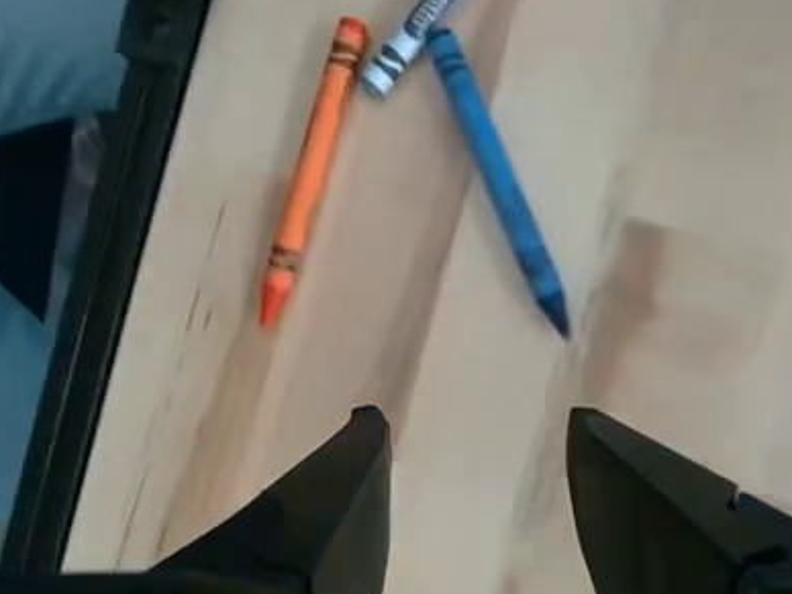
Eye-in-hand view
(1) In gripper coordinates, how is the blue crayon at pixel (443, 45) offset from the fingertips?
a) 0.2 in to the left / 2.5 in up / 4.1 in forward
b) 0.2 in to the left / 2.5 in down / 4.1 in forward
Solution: a
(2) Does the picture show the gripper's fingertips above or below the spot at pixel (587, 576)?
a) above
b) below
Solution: a
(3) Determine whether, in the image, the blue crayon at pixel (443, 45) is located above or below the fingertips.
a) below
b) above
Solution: b
